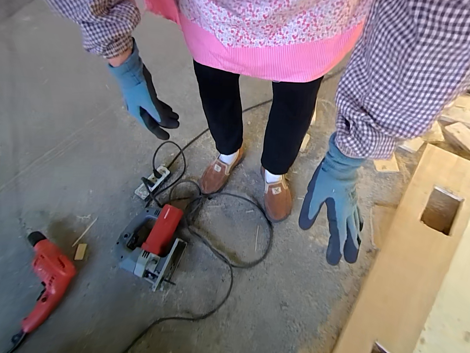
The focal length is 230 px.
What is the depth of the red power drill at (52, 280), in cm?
69.5
